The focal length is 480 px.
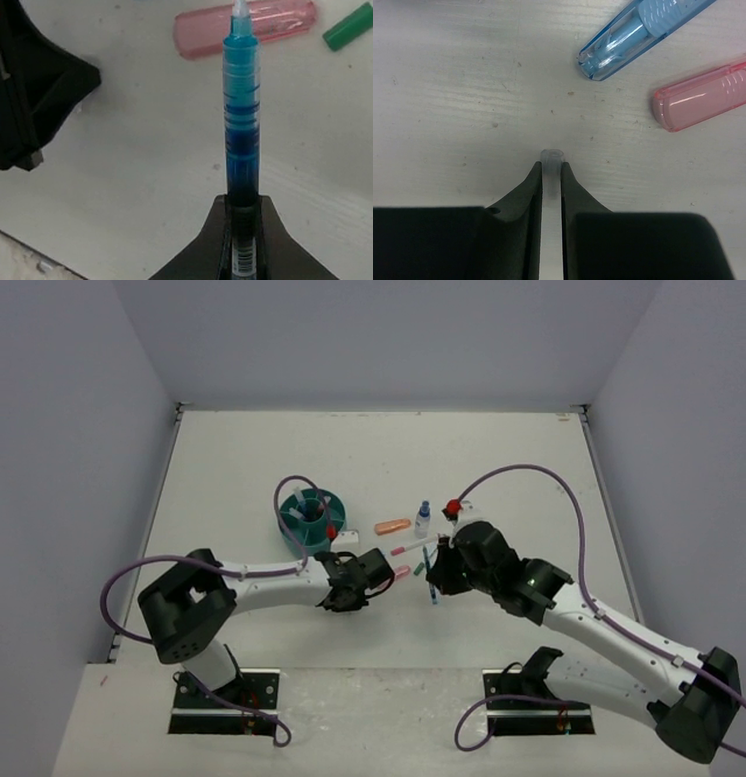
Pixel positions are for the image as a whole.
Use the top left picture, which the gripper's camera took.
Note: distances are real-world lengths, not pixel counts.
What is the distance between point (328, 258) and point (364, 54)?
0.392 ft

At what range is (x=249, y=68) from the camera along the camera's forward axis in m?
0.12

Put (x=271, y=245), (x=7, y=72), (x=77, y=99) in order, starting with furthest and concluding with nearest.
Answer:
1. (x=77, y=99)
2. (x=7, y=72)
3. (x=271, y=245)

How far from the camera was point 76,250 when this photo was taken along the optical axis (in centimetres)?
34.9

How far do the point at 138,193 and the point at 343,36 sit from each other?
0.17 m

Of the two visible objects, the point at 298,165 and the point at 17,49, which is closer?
the point at 17,49

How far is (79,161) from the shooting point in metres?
0.34

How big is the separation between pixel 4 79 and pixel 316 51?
160 mm

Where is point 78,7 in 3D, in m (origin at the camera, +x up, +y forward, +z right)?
(0.089, 0.328, -0.071)

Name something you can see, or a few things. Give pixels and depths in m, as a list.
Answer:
- skinny blue pen (239,107): 0.121 m

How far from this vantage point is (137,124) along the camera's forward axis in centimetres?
31.7

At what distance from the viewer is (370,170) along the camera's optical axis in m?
0.25

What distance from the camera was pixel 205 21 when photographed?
0.906 ft

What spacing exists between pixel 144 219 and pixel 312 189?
0.380 ft

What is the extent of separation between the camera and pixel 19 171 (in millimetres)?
364

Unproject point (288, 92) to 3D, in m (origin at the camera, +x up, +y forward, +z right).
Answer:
(0.028, 0.271, 0.059)

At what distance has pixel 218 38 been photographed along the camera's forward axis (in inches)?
10.76

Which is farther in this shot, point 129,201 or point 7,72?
point 129,201
